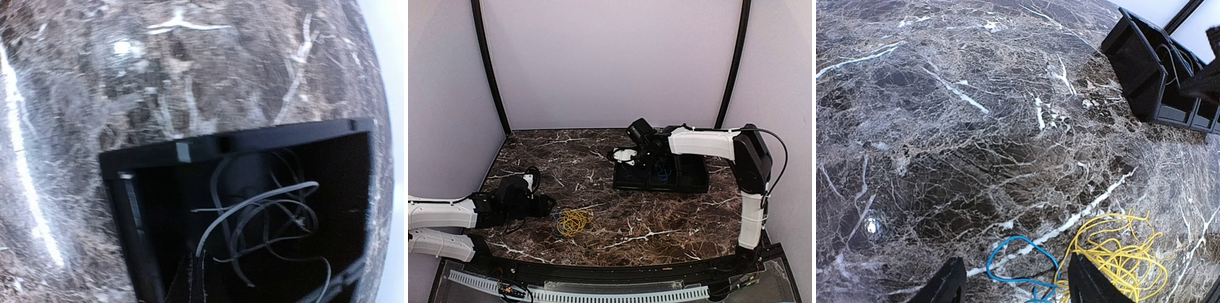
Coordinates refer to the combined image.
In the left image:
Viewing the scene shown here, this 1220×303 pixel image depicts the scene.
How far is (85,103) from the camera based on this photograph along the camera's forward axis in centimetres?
13.7

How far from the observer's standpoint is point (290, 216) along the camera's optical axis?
7.30 inches

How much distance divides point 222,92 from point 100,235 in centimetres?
14.5

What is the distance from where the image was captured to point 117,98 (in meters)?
0.144

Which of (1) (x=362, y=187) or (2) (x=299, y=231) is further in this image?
(2) (x=299, y=231)

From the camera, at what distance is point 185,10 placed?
0.509 feet

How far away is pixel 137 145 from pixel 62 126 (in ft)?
0.186

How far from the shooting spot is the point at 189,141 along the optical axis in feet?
0.263

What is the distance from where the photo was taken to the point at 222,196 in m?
0.167

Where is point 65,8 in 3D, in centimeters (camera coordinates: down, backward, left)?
(-11.5, -12.6, 10.5)

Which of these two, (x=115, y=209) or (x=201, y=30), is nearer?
(x=115, y=209)

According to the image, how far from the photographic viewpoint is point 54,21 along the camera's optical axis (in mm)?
124

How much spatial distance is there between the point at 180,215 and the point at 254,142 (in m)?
0.094

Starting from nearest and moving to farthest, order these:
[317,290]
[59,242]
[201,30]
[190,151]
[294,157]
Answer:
[190,151]
[317,290]
[59,242]
[201,30]
[294,157]

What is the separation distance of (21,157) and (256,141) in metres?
0.157

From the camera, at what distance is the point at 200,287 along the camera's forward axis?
0.068 metres

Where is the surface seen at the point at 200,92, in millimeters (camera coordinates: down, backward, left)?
(-45, -161, -3)
